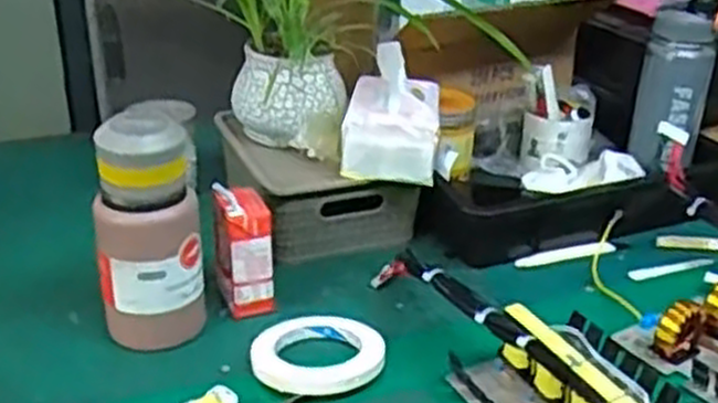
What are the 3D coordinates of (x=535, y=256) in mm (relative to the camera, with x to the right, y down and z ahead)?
(188, 59, 939)

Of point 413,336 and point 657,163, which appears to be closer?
point 413,336

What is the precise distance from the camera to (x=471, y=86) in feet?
3.713

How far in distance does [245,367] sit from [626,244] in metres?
0.445

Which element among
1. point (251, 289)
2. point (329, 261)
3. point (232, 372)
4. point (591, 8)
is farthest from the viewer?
point (591, 8)

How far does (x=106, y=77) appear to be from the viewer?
7.642ft

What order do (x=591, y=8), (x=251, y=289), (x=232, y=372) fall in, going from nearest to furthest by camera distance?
(x=232, y=372), (x=251, y=289), (x=591, y=8)

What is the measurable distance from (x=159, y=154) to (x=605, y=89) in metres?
0.677

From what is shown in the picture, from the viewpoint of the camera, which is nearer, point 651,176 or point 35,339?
point 35,339

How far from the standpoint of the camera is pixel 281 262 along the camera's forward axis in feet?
2.925

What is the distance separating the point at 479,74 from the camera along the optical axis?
45.67 inches

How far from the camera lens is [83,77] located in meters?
1.241

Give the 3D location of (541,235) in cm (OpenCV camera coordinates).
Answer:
(18.9, 3.5, 91.0)

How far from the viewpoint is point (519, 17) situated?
1.120 meters

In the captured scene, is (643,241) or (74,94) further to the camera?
(74,94)

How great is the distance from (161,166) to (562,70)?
0.657 meters

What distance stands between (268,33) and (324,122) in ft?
0.421

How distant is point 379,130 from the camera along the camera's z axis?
34.54 inches

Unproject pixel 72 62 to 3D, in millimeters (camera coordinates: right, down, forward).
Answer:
(-397, -193, 1225)

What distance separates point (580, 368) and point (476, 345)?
130 mm

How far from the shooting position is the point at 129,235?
74.7 centimetres

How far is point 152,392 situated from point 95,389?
48 millimetres

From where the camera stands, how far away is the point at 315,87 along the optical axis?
0.951 meters
